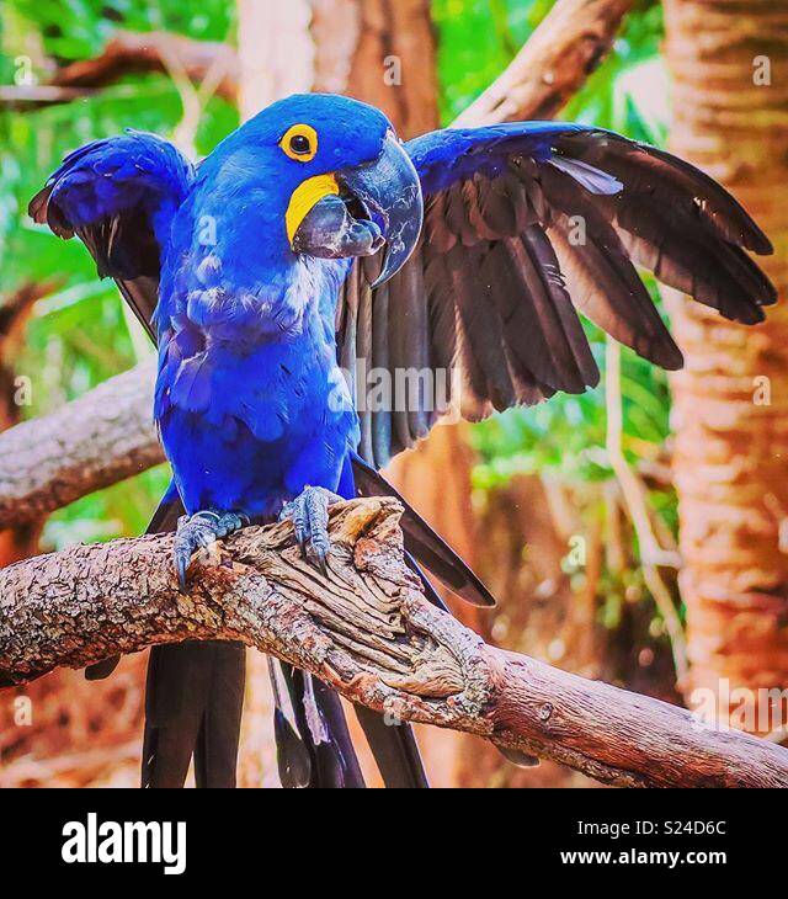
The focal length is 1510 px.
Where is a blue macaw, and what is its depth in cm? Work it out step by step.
Pixel: (381, 298)
Endpoints: (97, 674), (571, 126)
Span in pixels = √((571 - 97)² + (674 - 126)²) = 725 px
Physical span ≈ 56.0 cm
Distance from the camera = focal length × physical span / span in pixels = 1510 × 56.0 / 725 = 116.6 cm
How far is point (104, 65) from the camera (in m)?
1.414
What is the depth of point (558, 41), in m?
1.345
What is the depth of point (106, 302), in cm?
145.3
